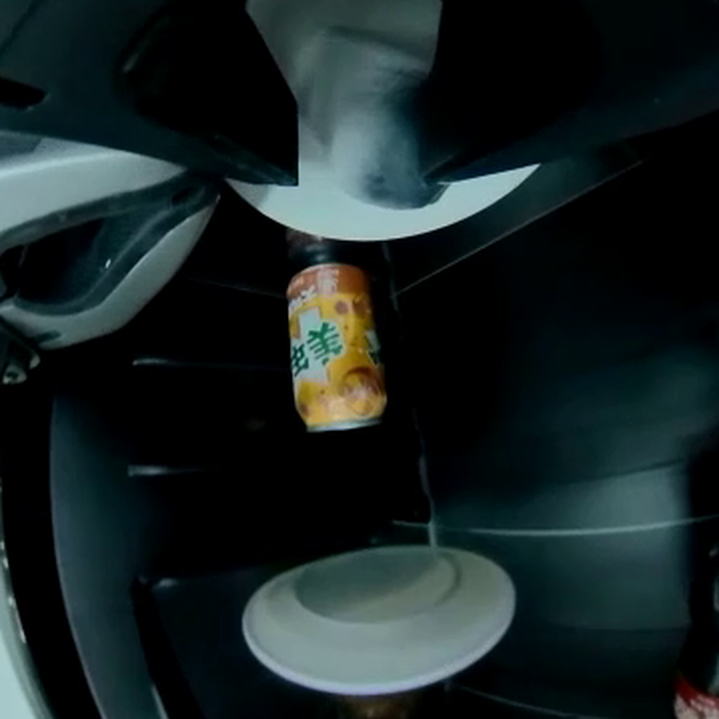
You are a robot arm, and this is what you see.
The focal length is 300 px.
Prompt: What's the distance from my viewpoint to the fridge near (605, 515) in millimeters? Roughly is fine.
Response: 161 mm

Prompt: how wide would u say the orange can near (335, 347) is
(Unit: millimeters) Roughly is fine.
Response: 60 mm

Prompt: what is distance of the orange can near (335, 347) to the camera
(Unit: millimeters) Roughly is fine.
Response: 191 mm

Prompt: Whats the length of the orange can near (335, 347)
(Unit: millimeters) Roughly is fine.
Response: 114 mm

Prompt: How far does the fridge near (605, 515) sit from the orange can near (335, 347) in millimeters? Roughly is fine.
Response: 234 mm

